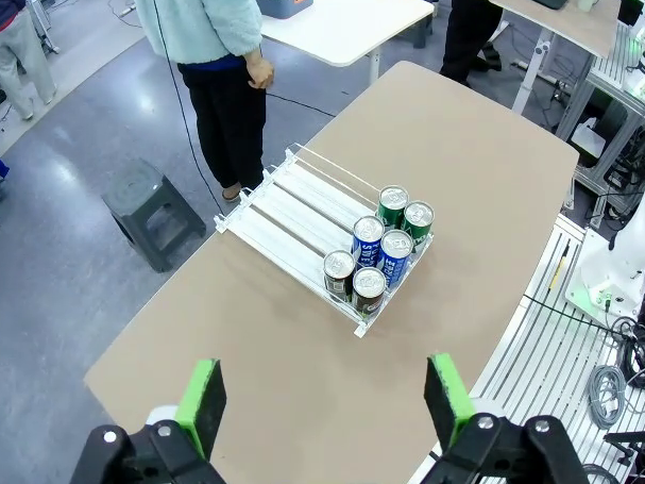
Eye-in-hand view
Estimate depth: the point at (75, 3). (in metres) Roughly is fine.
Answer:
3.77 metres
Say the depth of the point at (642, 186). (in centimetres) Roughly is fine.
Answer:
155 centimetres
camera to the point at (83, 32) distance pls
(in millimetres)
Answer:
3189 millimetres
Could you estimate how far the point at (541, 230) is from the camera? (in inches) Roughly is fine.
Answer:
30 inches
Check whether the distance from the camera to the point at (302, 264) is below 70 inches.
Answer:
Yes
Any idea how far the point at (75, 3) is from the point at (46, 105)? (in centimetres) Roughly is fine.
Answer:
266 centimetres
